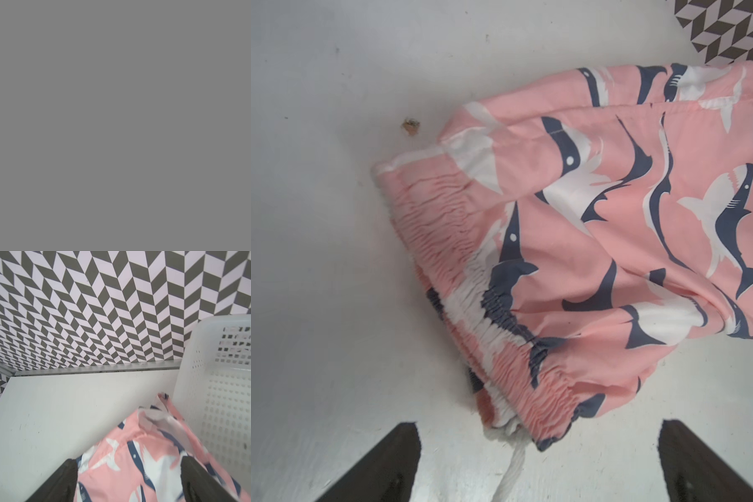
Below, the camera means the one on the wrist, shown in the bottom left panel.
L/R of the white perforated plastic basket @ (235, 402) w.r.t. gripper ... Right.
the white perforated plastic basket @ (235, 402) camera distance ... 26.9 centimetres.
